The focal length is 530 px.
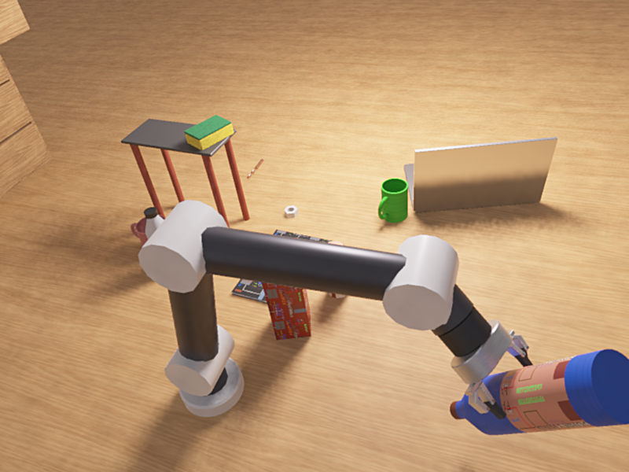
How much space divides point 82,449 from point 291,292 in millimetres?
489

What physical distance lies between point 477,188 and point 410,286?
0.718 meters

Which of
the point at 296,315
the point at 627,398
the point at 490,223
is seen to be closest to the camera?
the point at 627,398

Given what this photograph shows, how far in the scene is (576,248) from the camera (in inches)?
49.09

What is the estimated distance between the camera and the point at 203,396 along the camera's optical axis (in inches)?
40.02

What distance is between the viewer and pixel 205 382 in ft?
3.106

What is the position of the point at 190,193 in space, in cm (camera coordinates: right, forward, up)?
(-37.3, 160.6, 12.7)

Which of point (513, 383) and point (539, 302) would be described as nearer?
point (513, 383)

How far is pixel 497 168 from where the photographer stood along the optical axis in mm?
1298

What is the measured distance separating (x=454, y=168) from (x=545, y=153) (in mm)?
212

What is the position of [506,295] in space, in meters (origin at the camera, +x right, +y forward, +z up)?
(0.420, 1.165, -0.130)

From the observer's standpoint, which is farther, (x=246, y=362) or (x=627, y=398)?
(x=246, y=362)

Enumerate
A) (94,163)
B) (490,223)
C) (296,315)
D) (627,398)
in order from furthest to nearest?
(94,163) > (490,223) > (296,315) > (627,398)

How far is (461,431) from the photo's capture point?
3.089ft

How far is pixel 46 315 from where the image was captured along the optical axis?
1.282m

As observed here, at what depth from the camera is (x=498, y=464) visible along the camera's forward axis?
89.1cm

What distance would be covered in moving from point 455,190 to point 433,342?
1.435 ft

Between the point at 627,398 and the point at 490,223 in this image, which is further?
the point at 490,223

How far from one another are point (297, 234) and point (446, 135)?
2.072 ft

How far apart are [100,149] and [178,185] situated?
0.552 m

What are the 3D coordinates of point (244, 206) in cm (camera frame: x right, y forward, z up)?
(-19.0, 144.2, 8.0)

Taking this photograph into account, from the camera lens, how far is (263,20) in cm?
272.4

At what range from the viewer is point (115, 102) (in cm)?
217.0
